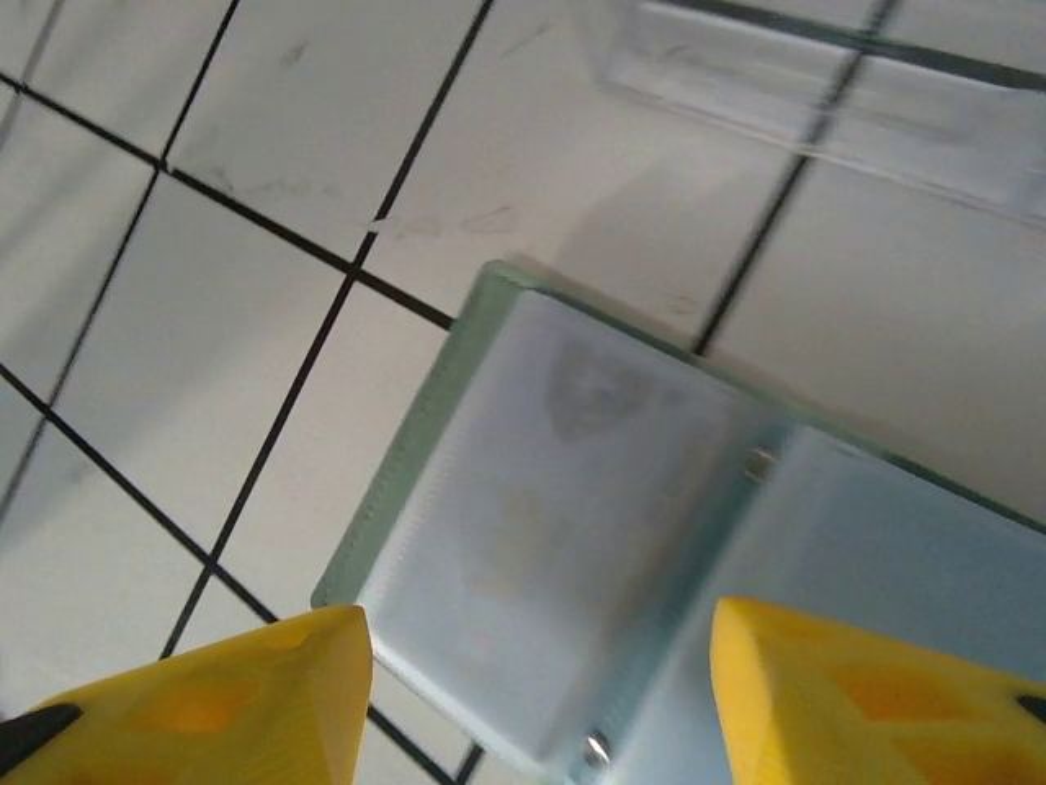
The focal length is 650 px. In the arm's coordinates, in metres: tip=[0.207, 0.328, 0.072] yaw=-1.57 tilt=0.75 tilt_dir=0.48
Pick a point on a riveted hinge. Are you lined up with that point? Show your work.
Riveted hinge: at (693, 568)
Going straight down, the gripper lands at: (626, 598)
Offset right in the image ≈ 0.015 m
Offset up in the image ≈ 0.007 m
Image right, in the arm's axes = (cos(yaw), sin(yaw)) = (cos(-1.57), sin(-1.57)) = (0.001, -1.000)
Image up, in the arm's axes = (-sin(yaw), cos(yaw)) = (1.000, 0.001)
Move = offset right * image right + offset up * image up = 0.015 * (0.001, -1.000) + 0.007 * (1.000, 0.001) = (0.007, -0.015) m
New position = tip + move = (0.207, 0.328) + (0.007, -0.015) = (0.214, 0.313) m
Distance to move = sqrt(0.007^2 + (-0.015)^2) = 0.017 m
Lined up (within 0.02 m)? 0.017 < 0.02, so yes
